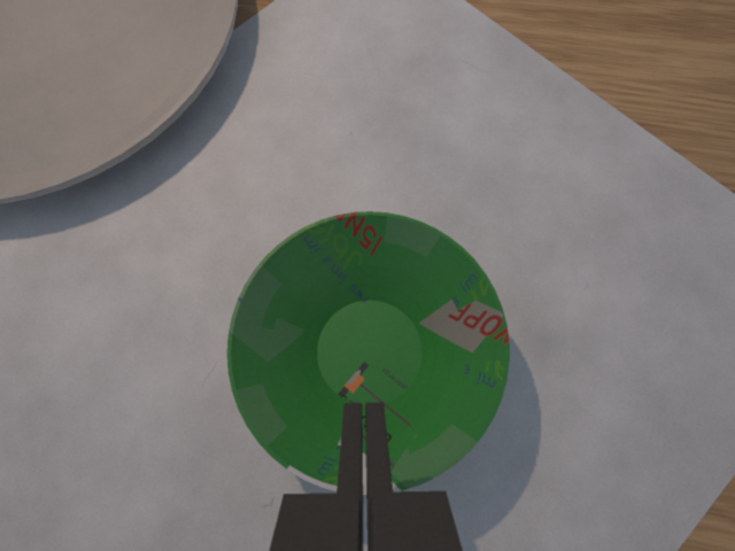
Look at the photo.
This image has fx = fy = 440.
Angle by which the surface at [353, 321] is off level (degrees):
0 degrees
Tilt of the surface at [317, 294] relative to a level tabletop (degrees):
48 degrees
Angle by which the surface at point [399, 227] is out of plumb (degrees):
41 degrees
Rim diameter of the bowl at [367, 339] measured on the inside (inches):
4 inches
